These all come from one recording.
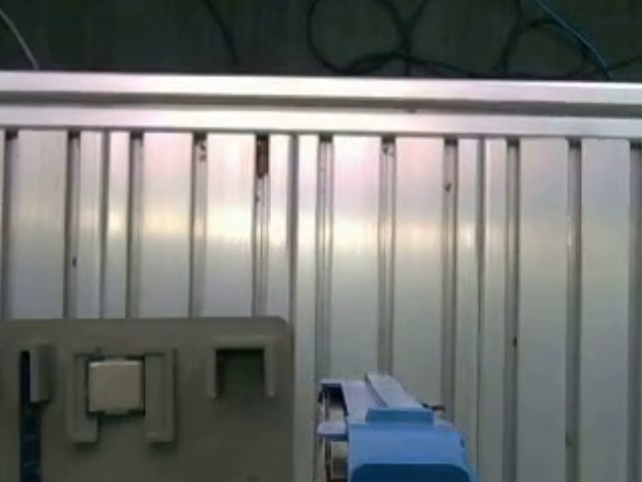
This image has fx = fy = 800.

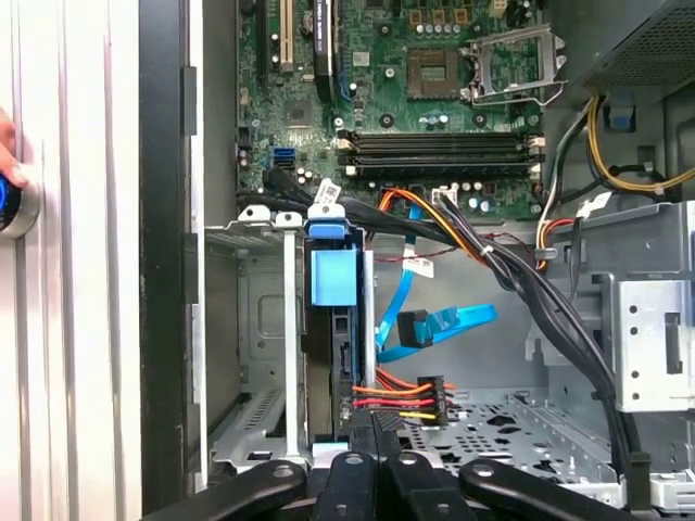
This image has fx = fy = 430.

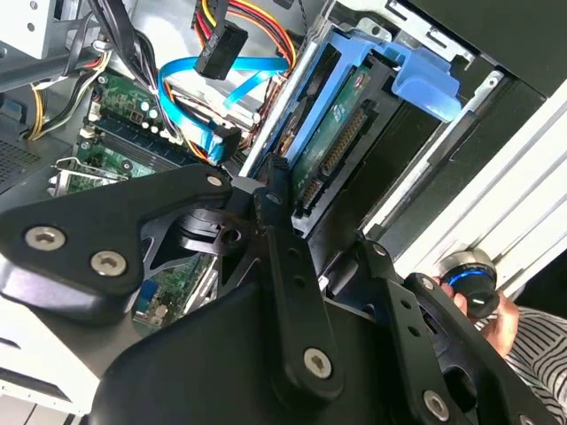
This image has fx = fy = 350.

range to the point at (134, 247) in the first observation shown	0.511 m.
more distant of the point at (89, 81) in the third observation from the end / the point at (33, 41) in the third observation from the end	The point at (33, 41) in the third observation from the end.
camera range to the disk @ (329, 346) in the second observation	0.207 m.
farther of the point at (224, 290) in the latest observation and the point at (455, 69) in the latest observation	The point at (455, 69) in the latest observation.
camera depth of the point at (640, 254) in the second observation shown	0.231 m.
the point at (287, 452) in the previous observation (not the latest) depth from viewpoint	0.203 m.
